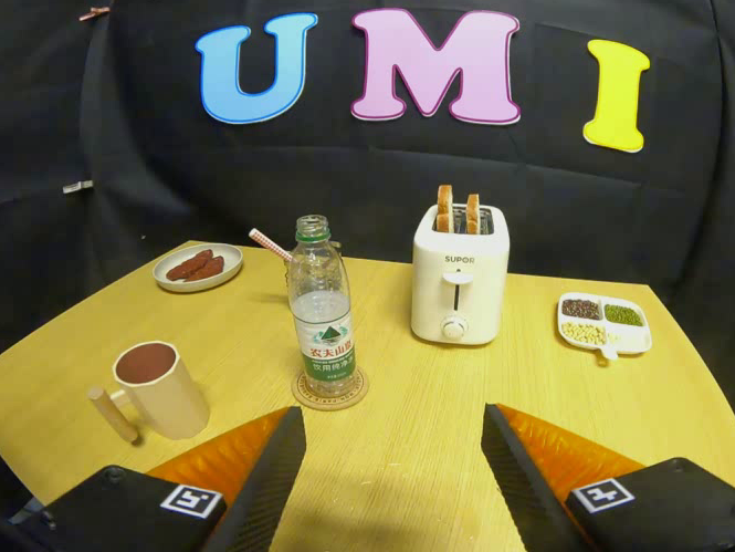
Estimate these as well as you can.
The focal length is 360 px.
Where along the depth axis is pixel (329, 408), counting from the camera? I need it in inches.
14.4

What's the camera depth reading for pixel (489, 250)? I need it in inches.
15.4

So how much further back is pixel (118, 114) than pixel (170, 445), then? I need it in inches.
20.5

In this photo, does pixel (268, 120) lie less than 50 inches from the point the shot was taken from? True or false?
true

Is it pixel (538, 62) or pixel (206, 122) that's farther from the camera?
pixel (206, 122)

